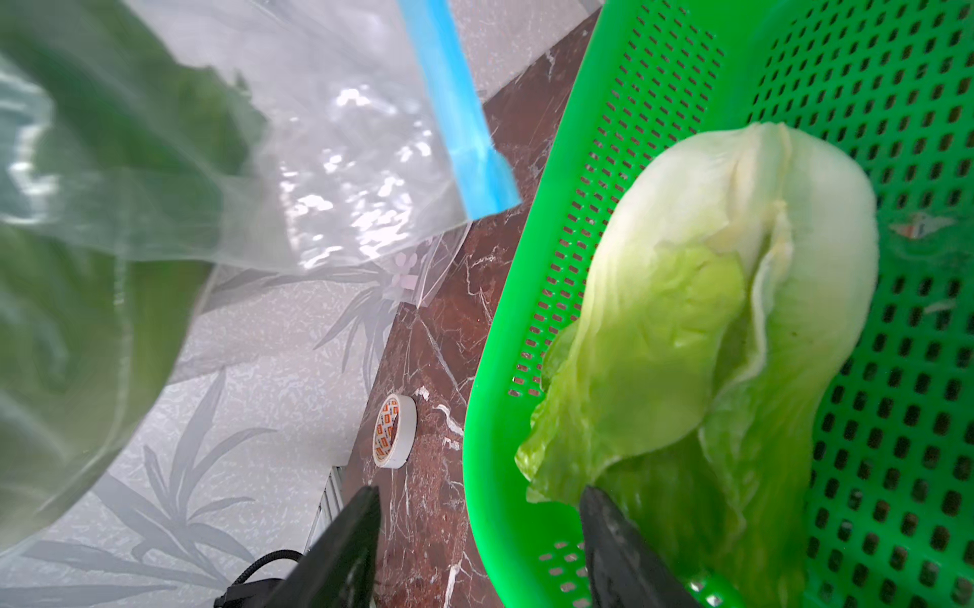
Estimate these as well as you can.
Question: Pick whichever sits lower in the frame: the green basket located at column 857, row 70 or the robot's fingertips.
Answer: The robot's fingertips

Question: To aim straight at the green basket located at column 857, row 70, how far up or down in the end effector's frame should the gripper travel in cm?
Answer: Up: 11 centimeters

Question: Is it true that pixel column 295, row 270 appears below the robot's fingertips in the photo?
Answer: No

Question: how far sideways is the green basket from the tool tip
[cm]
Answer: Right: 19 centimeters

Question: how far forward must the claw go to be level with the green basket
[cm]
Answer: 14 centimeters

